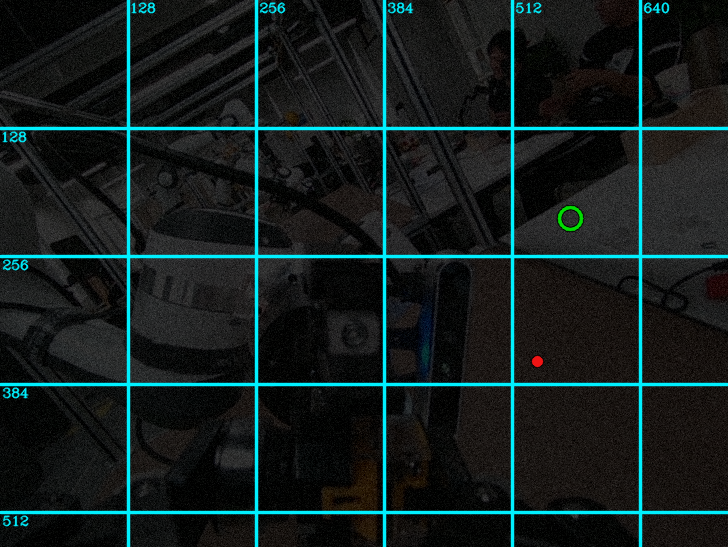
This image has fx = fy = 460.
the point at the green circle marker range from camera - 116 cm
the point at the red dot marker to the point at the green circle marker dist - 56 cm
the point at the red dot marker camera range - 74 cm
